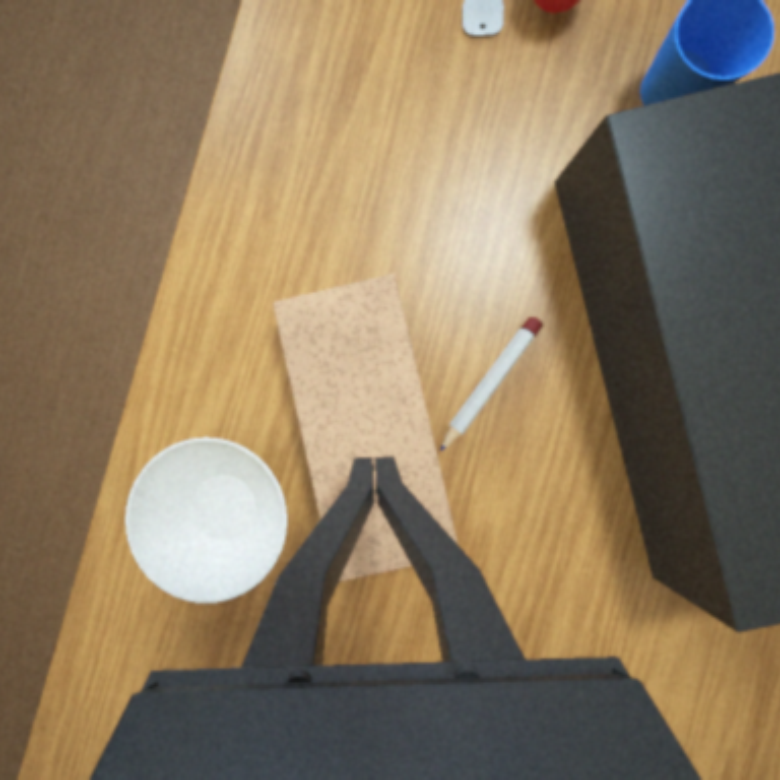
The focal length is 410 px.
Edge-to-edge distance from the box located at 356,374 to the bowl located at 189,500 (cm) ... 1.6
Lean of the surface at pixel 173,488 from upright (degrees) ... 47
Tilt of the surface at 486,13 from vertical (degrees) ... 90
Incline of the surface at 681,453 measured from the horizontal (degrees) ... 89
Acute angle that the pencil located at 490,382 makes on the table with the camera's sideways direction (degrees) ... 54
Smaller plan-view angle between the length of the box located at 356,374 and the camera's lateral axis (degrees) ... 77
